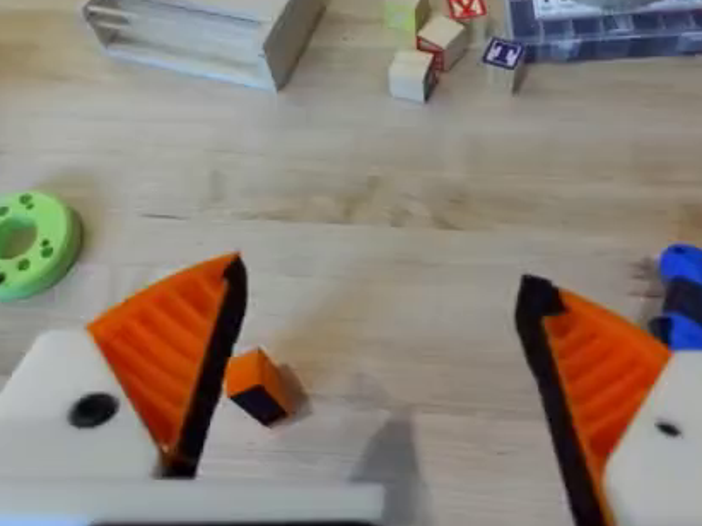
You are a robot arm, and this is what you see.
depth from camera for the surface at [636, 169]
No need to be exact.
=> 47 cm
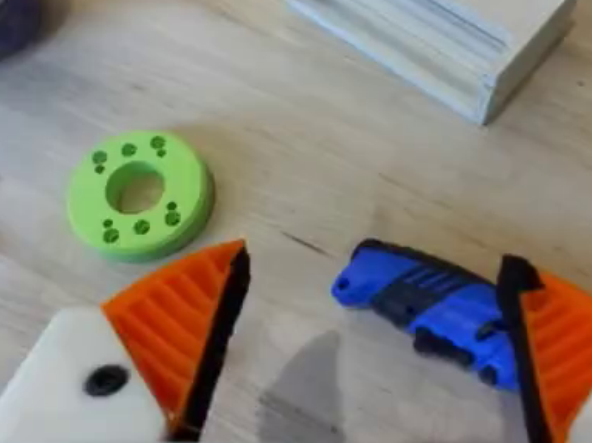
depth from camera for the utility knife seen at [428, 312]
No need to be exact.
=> 30 cm
